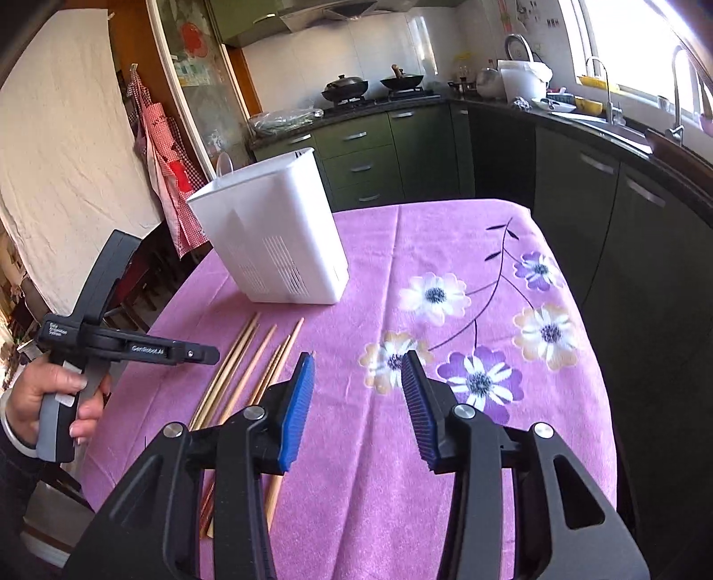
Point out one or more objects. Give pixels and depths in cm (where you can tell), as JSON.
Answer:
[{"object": "holder", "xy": [276, 241], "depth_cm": 25.1}, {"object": "chopsticks", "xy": [253, 362], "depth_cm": 26.5}, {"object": "checked apron", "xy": [165, 147], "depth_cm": 89.3}, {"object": "spoon", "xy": [224, 163], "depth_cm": 27.3}, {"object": "sink", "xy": [601, 129]}]

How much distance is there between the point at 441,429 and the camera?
75 millimetres

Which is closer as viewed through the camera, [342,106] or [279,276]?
[279,276]

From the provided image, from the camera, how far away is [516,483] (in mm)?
60

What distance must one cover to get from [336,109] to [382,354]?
1881 mm

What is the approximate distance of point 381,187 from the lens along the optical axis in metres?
1.739

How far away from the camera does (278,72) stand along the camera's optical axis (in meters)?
1.534

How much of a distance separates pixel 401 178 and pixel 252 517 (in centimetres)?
187.5

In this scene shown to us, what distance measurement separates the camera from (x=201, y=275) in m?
0.454

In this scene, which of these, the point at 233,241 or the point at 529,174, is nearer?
the point at 233,241

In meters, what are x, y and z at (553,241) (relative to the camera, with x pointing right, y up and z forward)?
(0.736, 0.197, 0.807)

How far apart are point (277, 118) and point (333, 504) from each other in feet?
6.139

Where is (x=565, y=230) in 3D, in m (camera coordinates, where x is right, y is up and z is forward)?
(0.717, 0.216, 0.712)

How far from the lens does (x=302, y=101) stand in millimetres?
1703

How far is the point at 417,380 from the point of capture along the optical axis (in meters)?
0.102

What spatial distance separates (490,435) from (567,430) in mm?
147

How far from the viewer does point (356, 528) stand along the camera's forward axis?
134 millimetres
